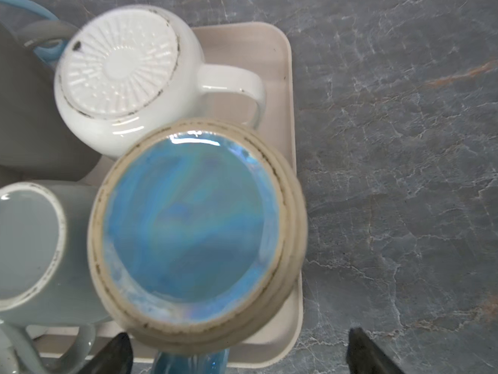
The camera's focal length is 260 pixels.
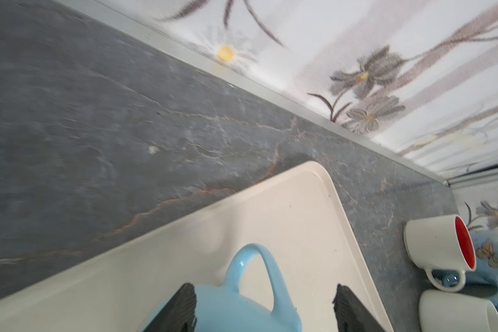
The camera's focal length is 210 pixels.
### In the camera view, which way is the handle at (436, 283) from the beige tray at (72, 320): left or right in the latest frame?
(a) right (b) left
a

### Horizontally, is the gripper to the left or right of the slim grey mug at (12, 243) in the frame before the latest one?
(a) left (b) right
b

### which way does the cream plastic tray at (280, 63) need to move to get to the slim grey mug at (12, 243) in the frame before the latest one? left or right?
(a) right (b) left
b

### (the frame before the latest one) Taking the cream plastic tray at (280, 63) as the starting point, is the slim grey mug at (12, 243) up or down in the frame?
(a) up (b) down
b

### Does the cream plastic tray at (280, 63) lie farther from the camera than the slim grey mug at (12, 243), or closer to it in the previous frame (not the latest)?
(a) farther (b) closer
a

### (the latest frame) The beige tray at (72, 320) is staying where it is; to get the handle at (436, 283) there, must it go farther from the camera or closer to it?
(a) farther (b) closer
b

